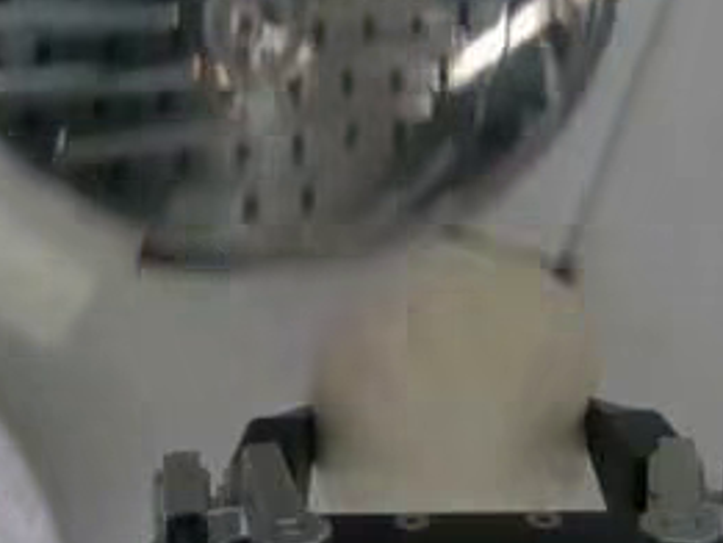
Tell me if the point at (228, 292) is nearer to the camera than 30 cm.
no
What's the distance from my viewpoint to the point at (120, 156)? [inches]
around 13.6 in
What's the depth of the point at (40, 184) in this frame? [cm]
around 27.9 cm
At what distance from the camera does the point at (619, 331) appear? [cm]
around 61.9 cm
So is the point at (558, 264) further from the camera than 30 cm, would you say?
yes
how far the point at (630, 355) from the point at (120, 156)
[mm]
around 404 mm
